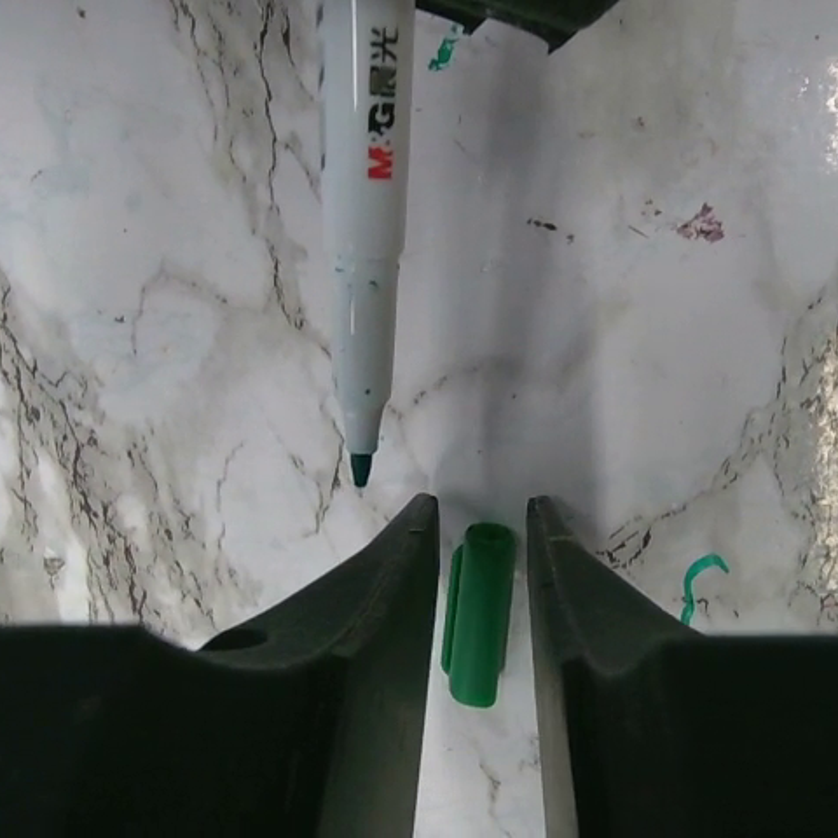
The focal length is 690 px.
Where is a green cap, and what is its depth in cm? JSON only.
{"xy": [479, 601], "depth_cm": 15.3}
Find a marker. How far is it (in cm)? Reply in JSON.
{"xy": [365, 35], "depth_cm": 6.8}
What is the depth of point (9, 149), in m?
0.154
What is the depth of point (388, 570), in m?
0.101
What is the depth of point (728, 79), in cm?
12.5
